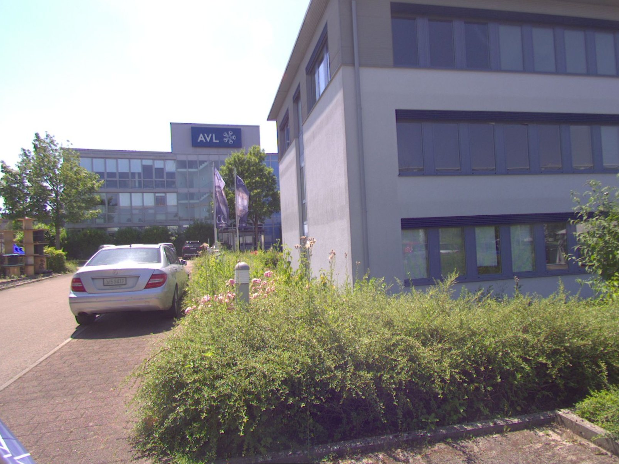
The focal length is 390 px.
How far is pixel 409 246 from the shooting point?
11.8 meters

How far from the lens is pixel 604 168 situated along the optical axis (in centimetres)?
1337

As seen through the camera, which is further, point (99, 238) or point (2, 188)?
point (99, 238)

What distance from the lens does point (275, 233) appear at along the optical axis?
4587cm

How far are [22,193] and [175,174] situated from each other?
53.4 feet

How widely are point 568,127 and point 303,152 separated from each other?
31.3 ft

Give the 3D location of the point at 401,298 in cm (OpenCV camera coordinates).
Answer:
(270, 188, 1139)

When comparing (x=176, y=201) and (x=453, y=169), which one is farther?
(x=176, y=201)

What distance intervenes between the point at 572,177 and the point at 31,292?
61.0 ft

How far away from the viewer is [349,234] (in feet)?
37.1

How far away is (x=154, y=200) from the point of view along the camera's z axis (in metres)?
41.9

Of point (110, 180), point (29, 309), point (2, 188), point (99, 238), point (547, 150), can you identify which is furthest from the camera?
point (110, 180)

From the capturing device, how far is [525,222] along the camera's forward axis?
12.6m

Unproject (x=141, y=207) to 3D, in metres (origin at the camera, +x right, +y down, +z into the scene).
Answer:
(-18.27, -2.59, 41.45)

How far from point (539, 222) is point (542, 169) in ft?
5.58

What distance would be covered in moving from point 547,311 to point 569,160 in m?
5.16

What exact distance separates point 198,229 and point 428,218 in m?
31.5

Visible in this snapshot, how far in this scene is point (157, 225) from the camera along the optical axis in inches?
1643

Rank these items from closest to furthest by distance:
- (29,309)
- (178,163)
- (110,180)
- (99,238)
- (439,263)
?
(29,309) < (439,263) < (99,238) < (110,180) < (178,163)

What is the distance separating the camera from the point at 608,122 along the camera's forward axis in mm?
13497

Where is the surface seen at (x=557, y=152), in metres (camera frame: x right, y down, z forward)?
(8.23, -2.57, 13.08)

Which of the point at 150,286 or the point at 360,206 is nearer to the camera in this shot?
the point at 150,286

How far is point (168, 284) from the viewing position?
6.83 m
